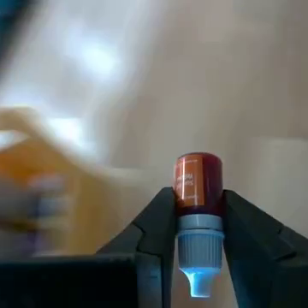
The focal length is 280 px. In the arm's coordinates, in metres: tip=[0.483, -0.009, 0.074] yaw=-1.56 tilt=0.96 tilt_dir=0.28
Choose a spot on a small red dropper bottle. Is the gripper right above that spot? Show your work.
Small red dropper bottle: at (198, 179)
Spot straight below the gripper: (205, 205)
Gap right in the picture ≈ 0.002 m
Gap up in the picture ≈ 0.005 m
Picture right, in the arm's axes = (cos(yaw), sin(yaw)) = (cos(-1.56), sin(-1.56)) = (0.011, -1.000)
Picture up, in the arm's axes = (-sin(yaw), cos(yaw)) = (1.000, 0.011)
Move = gap right · picture right + gap up · picture up = 0.002 · (0.011, -1.000) + 0.005 · (1.000, 0.011) = (0.005, -0.002) m
Target = tip + move = (0.483, -0.009) + (0.005, -0.002) = (0.488, -0.011) m
Length of the move = √(0.005² + (-0.002)²) = 0.005 m
Lined up (within 0.02 m)? 0.005 < 0.02, so yes
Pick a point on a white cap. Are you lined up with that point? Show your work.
White cap: at (200, 250)
Spot straight below the gripper: (205, 205)
Gap right in the picture ≈ 0.001 m
Gap up in the picture ≈ -0.020 m
Picture right, in the arm's axes = (cos(yaw), sin(yaw)) = (cos(-1.56), sin(-1.56)) = (0.011, -1.000)
Picture up, in the arm's axes = (-sin(yaw), cos(yaw)) = (1.000, 0.011)
Move = gap right · picture right + gap up · picture up = 0.001 · (0.011, -1.000) + (-0.020) · (1.000, 0.011) = (-0.020, -0.001) m
Target = tip + move = (0.483, -0.009) + (-0.020, -0.001) = (0.463, -0.010) m
Length of the move = √((-0.020)² + (-0.001)²) = 0.02002 m
Lined up (within 0.02 m)? 0.02002 ≥ 0.02, so no
